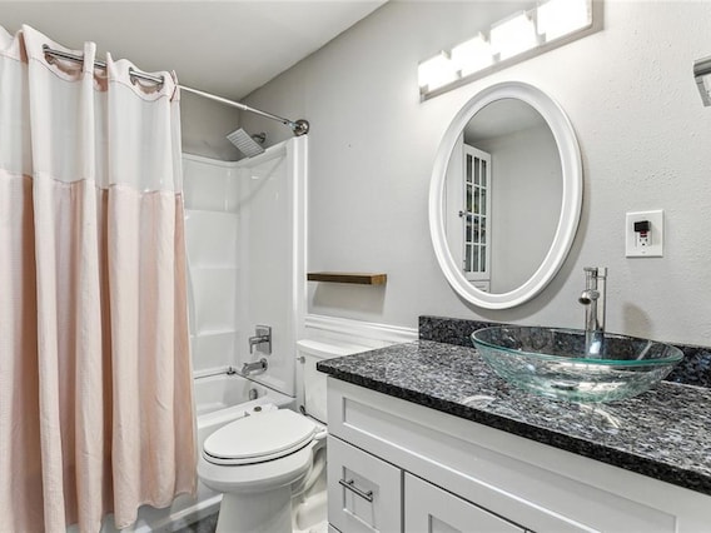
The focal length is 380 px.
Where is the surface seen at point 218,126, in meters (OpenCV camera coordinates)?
(-0.98, -0.99, 2.69)

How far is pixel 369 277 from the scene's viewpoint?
1668 millimetres

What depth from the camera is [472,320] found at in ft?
4.48

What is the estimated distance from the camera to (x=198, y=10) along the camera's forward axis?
1696 mm

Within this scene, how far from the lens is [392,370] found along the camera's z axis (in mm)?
1064

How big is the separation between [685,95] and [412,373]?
0.99 meters

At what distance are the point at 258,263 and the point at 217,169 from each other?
0.75 meters

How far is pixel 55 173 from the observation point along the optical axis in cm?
135

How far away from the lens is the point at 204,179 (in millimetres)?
2585

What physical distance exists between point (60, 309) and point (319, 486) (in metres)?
1.37

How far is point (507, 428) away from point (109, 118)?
1665mm

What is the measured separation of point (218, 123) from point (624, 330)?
8.63 ft

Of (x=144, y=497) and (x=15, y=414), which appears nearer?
(x=15, y=414)

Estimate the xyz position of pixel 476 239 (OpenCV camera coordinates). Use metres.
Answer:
(0.44, -0.10, 1.41)

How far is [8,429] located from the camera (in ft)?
4.01

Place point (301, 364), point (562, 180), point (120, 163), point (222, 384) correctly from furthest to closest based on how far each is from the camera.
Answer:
point (222, 384) > point (301, 364) > point (120, 163) > point (562, 180)

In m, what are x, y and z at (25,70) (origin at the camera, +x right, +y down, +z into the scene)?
(-1.17, -0.69, 1.31)

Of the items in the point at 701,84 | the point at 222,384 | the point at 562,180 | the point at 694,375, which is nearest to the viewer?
the point at 701,84

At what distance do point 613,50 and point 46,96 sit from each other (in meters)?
1.83

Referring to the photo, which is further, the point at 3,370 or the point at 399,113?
the point at 399,113

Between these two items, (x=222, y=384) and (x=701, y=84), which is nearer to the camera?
(x=701, y=84)

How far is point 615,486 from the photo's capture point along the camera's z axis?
643 mm

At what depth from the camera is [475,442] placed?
808 millimetres
